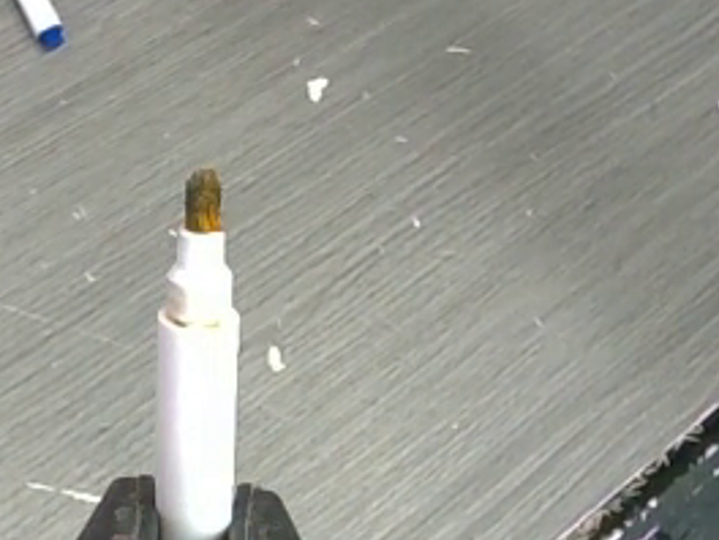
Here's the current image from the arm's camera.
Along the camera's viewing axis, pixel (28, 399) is 13 inches out.
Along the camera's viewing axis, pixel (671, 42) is 19 inches out.
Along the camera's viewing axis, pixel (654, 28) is 19 inches out.
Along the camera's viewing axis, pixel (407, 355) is 16 inches out.
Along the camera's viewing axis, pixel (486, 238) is 17 inches out.
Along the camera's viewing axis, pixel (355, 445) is 15 inches out.
